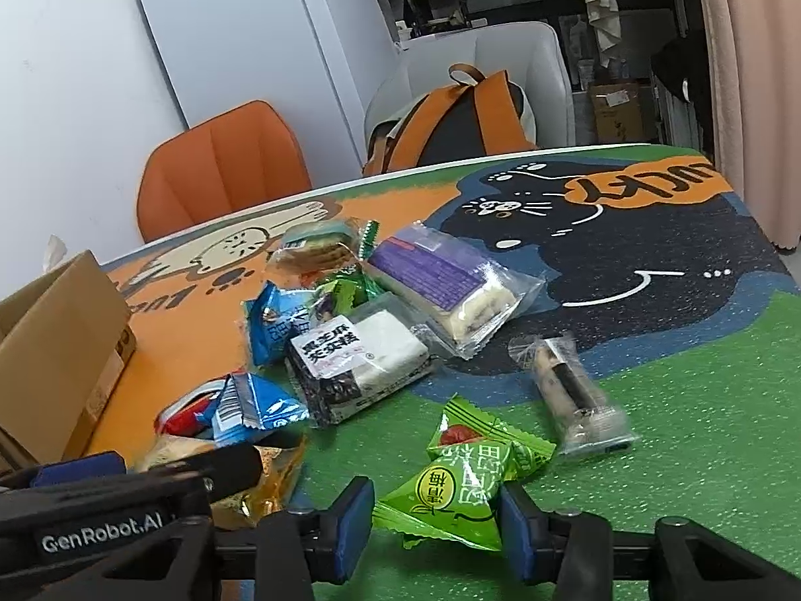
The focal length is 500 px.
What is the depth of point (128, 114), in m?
1.006
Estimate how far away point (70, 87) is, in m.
0.815
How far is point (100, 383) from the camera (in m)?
0.315
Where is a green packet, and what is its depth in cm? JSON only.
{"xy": [443, 502], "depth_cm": 13.3}
